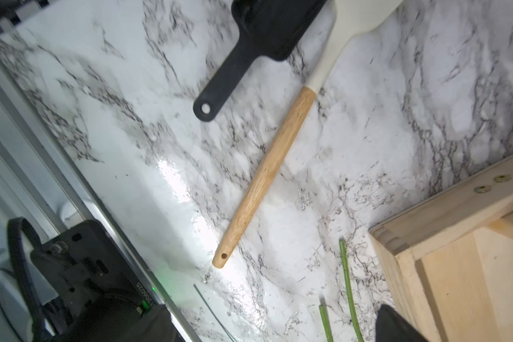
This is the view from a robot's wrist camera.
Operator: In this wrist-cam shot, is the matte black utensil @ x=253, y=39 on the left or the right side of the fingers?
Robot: left
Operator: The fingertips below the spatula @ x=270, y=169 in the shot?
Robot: yes
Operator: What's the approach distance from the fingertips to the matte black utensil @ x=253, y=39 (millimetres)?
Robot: 138 millimetres
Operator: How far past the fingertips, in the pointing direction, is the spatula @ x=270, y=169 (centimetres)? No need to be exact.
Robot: 13 centimetres
